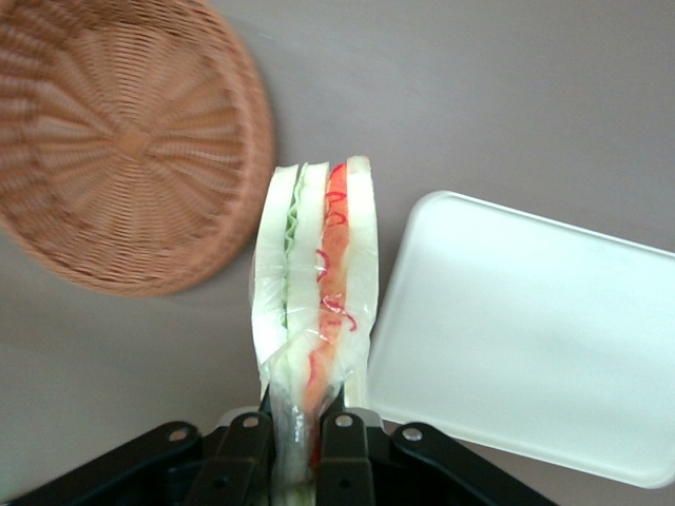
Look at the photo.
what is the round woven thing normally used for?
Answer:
holding or serving food like bread
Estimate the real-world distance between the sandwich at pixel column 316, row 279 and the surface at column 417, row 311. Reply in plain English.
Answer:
In the real scene, the sandwich at pixel column 316, row 279 and the surface at column 417, row 311 are separated by 30.7 centimetres, point to point.
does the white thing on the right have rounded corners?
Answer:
yes, its corners are rounded.
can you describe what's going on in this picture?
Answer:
a black gripper is holding a wrapped sandwich over a plain grey surface. there's a round brown wicker basket at the upper left and a white rectangular tray on the right. both the basket and the tray look empty.
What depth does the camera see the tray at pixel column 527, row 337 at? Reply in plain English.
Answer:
Looking through the camera, the tray at pixel column 527, row 337 is about 44.3 centimetres away.
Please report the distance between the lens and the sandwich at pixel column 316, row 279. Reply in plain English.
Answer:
The depth at the sandwich at pixel column 316, row 279 is 15.4 centimetres.
